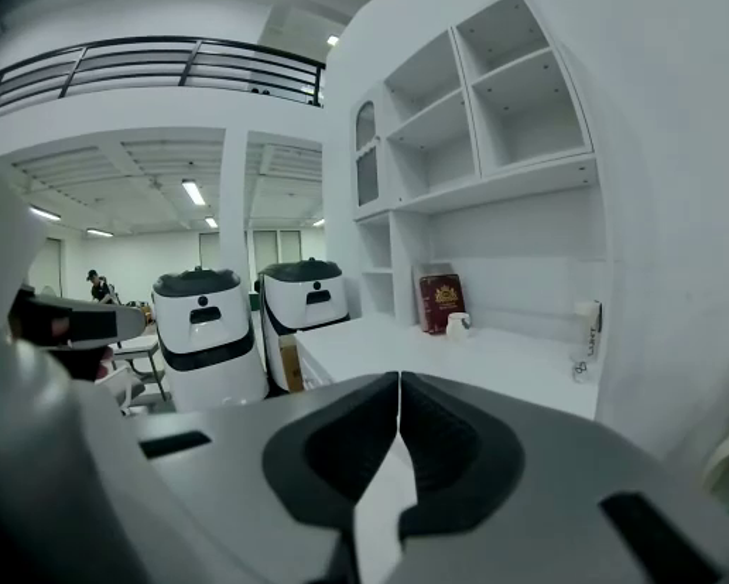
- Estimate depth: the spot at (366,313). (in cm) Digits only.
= 122.6
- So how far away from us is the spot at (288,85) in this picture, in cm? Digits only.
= 202.6
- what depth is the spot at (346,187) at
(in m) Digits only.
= 1.734
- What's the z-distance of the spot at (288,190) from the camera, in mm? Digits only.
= 3854
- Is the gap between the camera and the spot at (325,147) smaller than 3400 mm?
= Yep.
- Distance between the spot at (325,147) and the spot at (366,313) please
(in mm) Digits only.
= 1977
